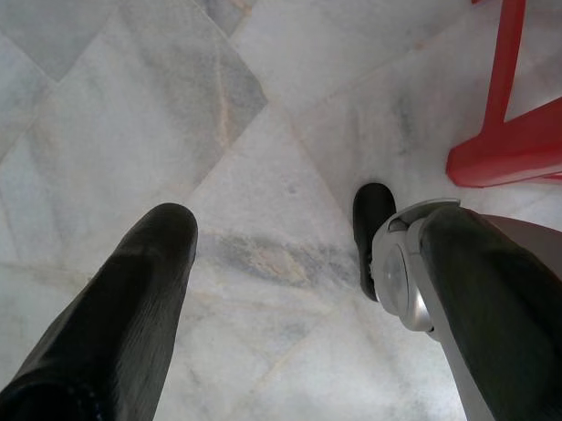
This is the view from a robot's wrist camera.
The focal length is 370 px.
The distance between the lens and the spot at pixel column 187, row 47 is 64 cm.
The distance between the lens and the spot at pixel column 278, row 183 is 63 cm.
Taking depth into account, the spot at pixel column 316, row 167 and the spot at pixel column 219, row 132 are 18 cm apart.
